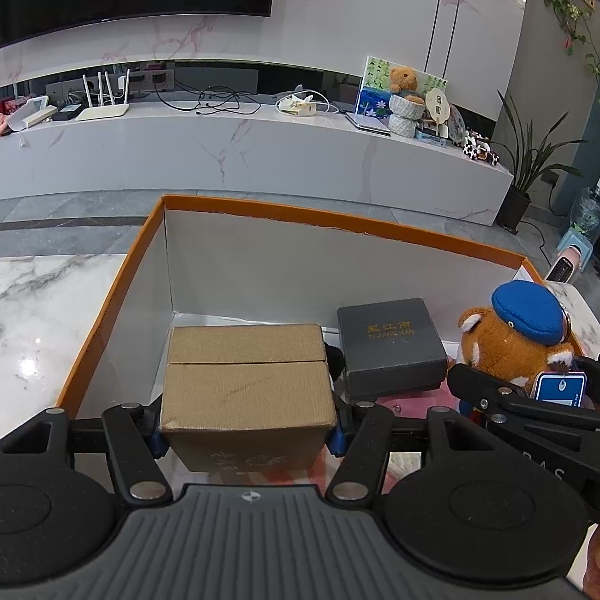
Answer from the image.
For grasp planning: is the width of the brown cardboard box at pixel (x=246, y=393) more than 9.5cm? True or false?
False
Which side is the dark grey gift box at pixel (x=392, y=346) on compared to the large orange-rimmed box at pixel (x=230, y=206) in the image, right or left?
Right
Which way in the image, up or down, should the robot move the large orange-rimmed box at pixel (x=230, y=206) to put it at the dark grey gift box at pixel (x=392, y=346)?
Down
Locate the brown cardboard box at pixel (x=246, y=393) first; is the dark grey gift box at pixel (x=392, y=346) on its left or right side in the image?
Right
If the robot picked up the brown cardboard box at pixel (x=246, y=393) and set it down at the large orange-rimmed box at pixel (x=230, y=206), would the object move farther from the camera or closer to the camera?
Farther
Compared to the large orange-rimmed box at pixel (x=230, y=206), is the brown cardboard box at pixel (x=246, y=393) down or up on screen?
Down
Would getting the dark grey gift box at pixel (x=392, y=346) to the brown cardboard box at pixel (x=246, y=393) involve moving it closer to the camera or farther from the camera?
Closer
